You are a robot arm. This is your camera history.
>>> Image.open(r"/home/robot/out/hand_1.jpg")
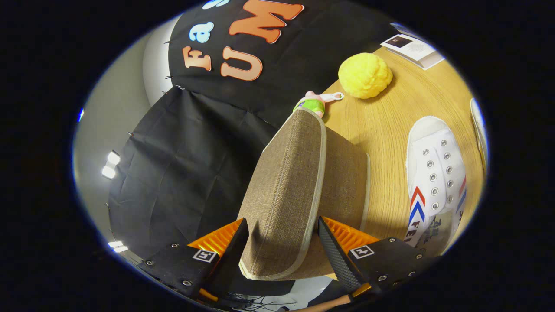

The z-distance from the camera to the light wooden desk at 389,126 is 21 cm.
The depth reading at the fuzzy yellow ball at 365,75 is 21 cm.
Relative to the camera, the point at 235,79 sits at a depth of 82 cm.
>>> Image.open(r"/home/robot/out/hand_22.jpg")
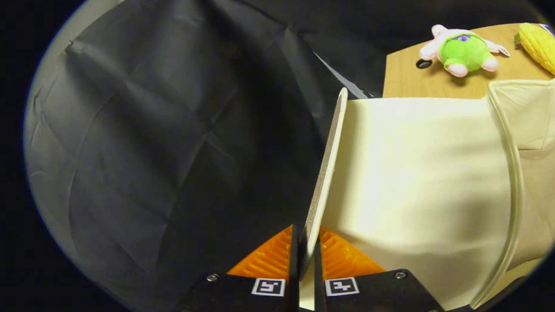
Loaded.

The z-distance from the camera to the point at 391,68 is 50 cm.
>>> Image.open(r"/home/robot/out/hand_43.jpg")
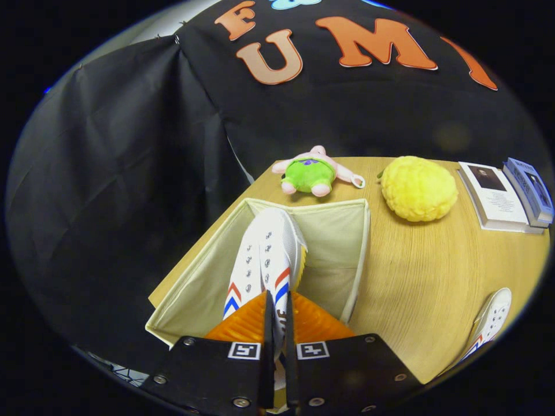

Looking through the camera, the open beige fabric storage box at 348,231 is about 23 cm away.
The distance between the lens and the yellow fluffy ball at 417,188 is 27 cm.
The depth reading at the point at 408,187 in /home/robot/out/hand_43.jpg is 29 cm.
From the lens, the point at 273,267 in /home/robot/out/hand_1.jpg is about 10 cm away.
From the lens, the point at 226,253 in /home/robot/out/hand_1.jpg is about 8 cm away.
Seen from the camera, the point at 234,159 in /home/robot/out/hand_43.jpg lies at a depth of 104 cm.
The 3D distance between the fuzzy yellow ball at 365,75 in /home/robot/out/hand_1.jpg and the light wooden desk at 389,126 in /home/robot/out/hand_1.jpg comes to 14 cm.
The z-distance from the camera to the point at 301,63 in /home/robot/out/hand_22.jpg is 75 cm.
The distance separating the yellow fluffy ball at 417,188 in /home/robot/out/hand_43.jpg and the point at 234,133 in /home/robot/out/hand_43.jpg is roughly 93 cm.
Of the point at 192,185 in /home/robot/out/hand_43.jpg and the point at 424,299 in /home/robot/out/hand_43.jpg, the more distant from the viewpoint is the point at 192,185 in /home/robot/out/hand_43.jpg.
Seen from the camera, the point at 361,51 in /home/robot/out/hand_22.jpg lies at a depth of 67 cm.
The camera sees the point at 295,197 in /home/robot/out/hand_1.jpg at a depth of 13 cm.
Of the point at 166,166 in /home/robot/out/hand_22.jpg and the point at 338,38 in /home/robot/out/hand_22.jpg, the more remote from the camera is the point at 338,38 in /home/robot/out/hand_22.jpg.
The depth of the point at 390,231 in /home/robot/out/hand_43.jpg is 33 cm.
